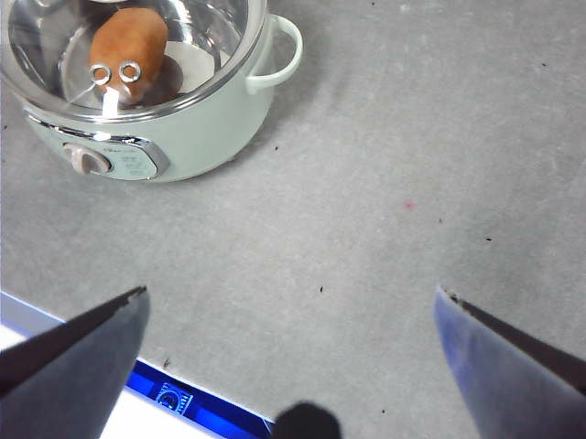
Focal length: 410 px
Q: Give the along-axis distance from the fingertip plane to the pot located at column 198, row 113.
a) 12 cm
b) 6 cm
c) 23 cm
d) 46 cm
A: c
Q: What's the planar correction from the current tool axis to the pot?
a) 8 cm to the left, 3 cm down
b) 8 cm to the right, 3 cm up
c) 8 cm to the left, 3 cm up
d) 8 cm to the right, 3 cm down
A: c
